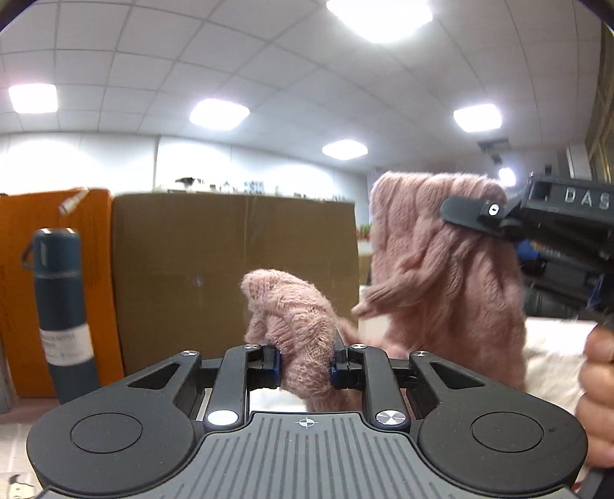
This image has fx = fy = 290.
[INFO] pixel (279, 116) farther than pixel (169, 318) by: 286 cm.
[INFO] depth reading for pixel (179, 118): 294 cm.
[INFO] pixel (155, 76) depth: 198 cm.
